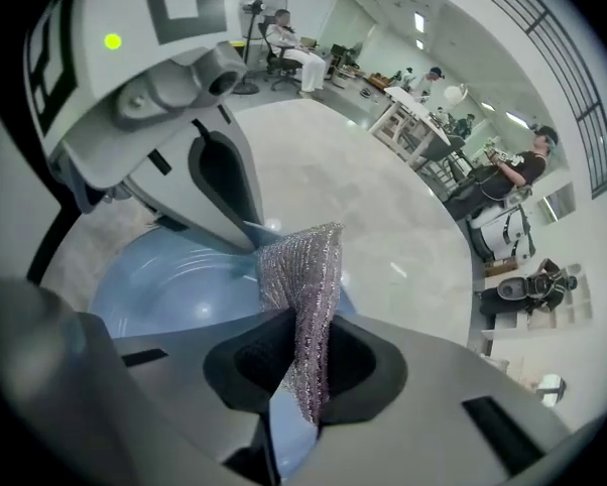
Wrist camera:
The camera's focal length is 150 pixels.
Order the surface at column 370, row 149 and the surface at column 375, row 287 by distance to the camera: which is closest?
The surface at column 375, row 287.
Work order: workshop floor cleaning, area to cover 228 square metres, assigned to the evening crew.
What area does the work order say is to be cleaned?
228 square metres
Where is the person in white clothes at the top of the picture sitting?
The person in white is sitting on an office chair.
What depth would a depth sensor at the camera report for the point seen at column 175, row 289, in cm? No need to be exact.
12 centimetres.
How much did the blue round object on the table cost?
The photo can't show its price.
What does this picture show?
A wide-angle view shows gripper jaws holding a shiny, mesh-like piece of material near a blue round object on a pale surface, with several people in a bright room behind.
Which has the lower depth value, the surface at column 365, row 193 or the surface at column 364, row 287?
The surface at column 364, row 287.
